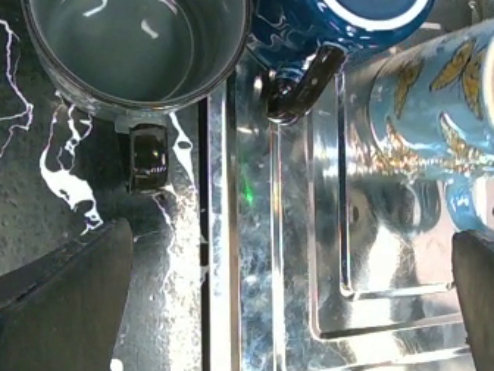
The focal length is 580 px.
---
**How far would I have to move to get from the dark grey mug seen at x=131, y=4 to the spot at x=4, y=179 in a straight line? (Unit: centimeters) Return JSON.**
{"result_cm": 11.0}

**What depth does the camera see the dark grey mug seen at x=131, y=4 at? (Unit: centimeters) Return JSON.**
{"result_cm": 30.8}

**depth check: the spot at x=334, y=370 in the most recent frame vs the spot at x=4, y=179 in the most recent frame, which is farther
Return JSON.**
{"result": "spot at x=334, y=370 in the most recent frame"}

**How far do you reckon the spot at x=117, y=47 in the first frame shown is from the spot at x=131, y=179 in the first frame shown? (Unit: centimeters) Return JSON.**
{"result_cm": 9.7}

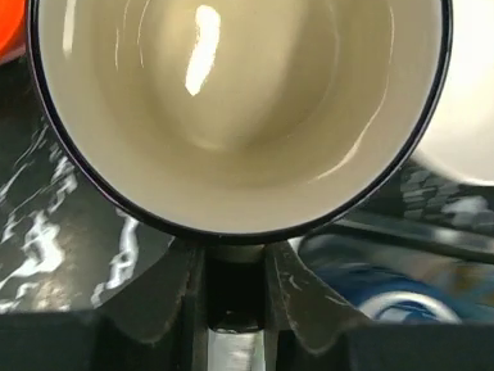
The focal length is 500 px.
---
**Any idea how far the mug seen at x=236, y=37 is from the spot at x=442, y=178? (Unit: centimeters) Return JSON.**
{"result_cm": 28.8}

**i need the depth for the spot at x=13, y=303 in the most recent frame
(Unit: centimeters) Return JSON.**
{"result_cm": 32.4}

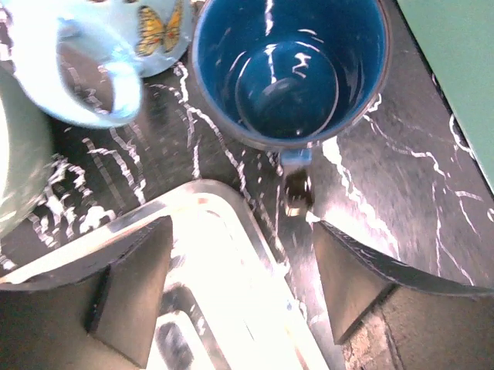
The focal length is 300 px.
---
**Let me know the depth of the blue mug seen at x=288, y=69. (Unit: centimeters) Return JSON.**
{"result_cm": 20.2}

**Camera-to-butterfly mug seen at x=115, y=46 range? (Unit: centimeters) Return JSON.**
{"result_cm": 16.7}

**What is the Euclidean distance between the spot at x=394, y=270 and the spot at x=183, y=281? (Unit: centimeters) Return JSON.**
{"result_cm": 17.9}

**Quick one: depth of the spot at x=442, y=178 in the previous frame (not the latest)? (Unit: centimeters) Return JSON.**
{"result_cm": 37.1}

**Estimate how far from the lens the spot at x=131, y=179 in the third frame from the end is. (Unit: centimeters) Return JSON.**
{"result_cm": 24.5}

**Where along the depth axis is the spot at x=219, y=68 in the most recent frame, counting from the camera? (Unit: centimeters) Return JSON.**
{"result_cm": 16.8}

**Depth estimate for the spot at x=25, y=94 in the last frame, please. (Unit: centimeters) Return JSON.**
{"result_cm": 18.4}

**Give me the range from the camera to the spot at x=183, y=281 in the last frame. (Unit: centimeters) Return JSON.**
{"result_cm": 23.2}

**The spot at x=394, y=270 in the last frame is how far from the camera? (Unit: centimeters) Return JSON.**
{"result_cm": 8.5}

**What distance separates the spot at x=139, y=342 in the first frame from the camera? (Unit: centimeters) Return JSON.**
{"result_cm": 31.6}

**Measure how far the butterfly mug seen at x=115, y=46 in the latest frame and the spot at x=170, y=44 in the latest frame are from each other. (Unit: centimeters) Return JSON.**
{"result_cm": 4.0}

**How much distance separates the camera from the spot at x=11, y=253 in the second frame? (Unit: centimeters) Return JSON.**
{"result_cm": 32.5}

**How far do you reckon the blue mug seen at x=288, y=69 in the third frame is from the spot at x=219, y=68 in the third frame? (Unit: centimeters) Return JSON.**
{"result_cm": 5.7}

